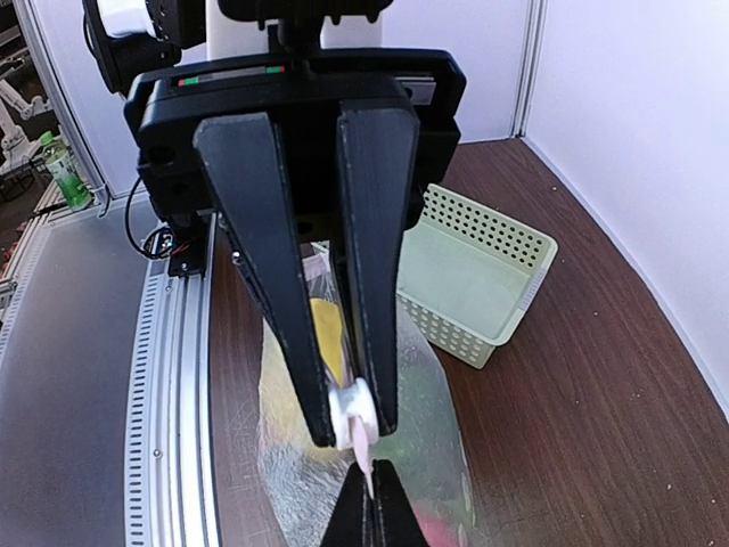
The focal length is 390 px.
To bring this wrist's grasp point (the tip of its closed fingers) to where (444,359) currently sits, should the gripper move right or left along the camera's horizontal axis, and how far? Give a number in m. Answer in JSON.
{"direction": "right", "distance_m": 0.095}

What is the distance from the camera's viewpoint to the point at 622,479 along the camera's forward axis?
35.5 centimetres

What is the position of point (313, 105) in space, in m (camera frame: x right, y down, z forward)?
(-0.014, -0.040, 0.088)

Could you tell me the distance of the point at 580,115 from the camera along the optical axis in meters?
0.66

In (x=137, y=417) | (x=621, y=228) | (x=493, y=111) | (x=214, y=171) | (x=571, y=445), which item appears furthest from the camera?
(x=493, y=111)

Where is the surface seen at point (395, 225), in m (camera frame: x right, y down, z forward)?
(0.006, -0.010, 0.086)

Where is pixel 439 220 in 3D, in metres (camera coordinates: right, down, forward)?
(0.113, -0.083, 0.624)

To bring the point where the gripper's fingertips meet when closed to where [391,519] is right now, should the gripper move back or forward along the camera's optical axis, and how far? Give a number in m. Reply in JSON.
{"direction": "back", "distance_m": 0.027}

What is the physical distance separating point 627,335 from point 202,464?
2.007ft

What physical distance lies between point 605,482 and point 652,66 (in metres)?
0.62

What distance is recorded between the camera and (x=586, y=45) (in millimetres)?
576

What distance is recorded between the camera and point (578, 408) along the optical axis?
42.5 centimetres

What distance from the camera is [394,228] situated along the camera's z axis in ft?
0.28

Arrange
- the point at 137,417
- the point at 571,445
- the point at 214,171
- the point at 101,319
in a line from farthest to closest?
1. the point at 101,319
2. the point at 137,417
3. the point at 571,445
4. the point at 214,171

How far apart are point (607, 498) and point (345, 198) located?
481 mm

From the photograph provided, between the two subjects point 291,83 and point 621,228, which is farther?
point 621,228

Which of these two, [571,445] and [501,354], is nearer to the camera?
[571,445]

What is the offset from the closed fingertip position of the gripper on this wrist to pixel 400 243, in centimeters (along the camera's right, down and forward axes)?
(0.5, -6.1, -0.5)

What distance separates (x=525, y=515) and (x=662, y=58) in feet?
2.21

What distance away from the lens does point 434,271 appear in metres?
0.58

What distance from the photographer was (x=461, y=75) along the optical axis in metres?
0.10

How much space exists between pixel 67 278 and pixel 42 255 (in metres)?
0.15

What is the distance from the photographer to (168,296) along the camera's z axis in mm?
570

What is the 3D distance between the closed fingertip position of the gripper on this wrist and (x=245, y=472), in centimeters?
38.4

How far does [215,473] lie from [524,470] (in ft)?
1.19

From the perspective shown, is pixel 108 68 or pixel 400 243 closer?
pixel 400 243

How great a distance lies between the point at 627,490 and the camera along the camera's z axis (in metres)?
0.34
